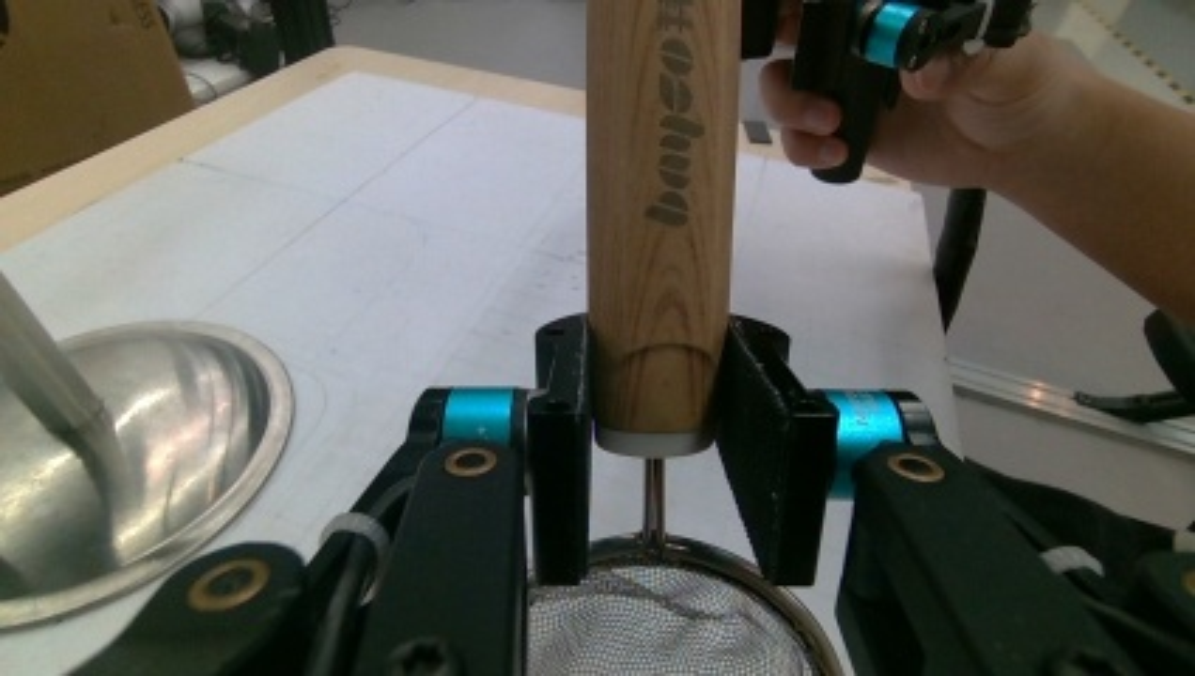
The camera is 21.8 cm above the table.
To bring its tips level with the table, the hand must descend 13.7 cm.
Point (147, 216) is 0.0 cm above the table.
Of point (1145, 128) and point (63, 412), point (63, 412) is lower.
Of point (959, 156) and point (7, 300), point (959, 156) is higher.
